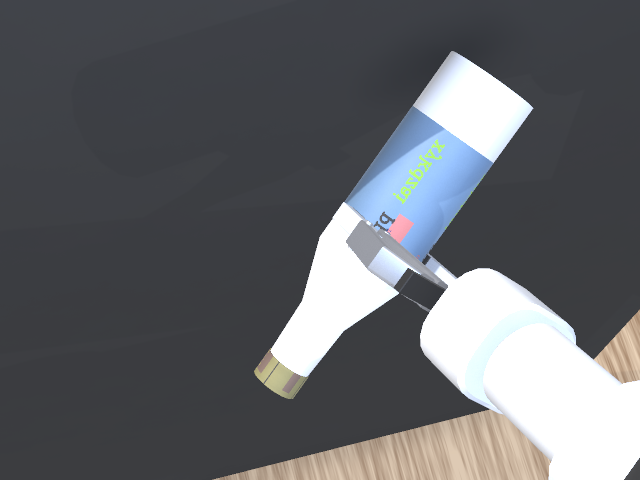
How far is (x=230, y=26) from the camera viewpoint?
63.4 centimetres

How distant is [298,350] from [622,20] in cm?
28.9

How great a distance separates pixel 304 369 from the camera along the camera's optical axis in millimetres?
732

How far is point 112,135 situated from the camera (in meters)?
0.709

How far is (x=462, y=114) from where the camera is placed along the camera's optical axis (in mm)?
688

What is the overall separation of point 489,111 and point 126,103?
0.209 m

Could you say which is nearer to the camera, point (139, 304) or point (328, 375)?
point (139, 304)

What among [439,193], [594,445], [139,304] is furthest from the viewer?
[139,304]

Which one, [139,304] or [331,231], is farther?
[139,304]

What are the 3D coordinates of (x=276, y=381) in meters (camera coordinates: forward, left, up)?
(0.730, 0.027, -0.087)

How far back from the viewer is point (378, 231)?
0.671 m

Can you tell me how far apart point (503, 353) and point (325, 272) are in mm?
155

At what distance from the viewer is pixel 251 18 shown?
2.075 feet

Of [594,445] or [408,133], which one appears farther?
[408,133]

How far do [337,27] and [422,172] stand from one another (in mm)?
98

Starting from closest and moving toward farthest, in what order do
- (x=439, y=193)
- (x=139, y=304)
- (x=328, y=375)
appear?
(x=439, y=193), (x=139, y=304), (x=328, y=375)

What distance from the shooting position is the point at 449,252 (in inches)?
42.04

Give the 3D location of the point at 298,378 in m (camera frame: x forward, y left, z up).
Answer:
(0.732, 0.013, -0.085)

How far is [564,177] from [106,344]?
423 mm

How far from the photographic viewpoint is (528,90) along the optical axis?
80.3 cm

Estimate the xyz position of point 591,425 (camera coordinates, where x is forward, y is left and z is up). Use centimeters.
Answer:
(52.3, -11.9, -8.2)

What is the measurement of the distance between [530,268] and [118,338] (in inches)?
16.20

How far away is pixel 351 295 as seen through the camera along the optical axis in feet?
2.333
